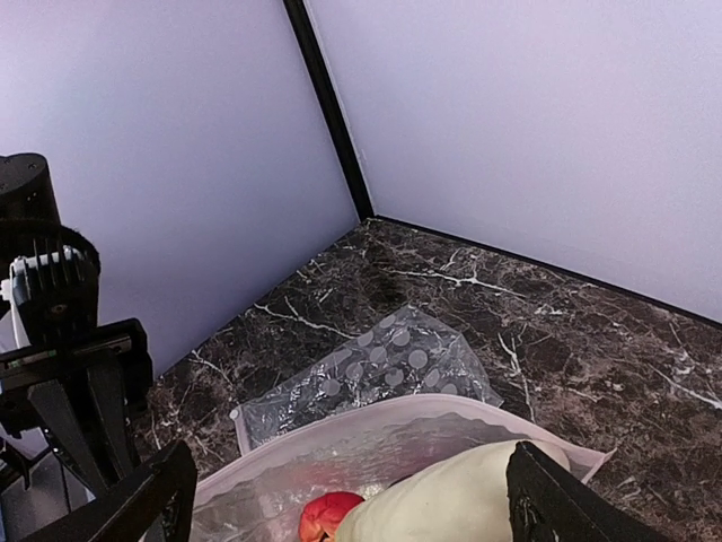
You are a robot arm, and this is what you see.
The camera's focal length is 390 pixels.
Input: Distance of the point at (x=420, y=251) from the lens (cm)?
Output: Maybe 75.8 cm.
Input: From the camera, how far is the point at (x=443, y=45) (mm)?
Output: Close to 541 mm.
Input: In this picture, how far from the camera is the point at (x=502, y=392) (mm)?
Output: Its depth is about 459 mm.
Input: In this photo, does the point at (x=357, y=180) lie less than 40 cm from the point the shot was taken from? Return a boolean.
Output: False
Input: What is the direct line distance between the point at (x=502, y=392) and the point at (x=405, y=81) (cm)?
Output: Best guess: 54.6 cm.
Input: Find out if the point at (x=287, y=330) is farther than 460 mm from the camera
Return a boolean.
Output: True
